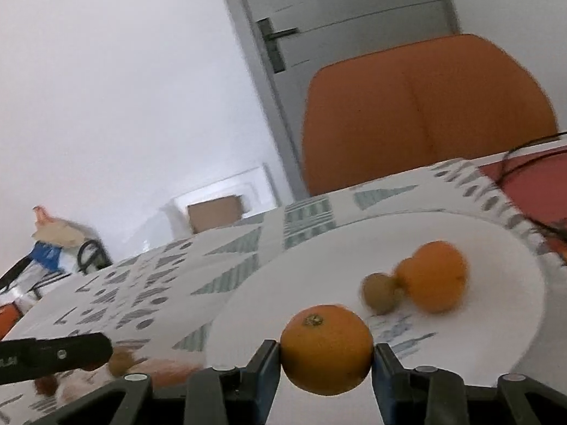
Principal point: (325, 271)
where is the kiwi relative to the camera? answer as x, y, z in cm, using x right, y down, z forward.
(3.3, 2.6, 25.6)
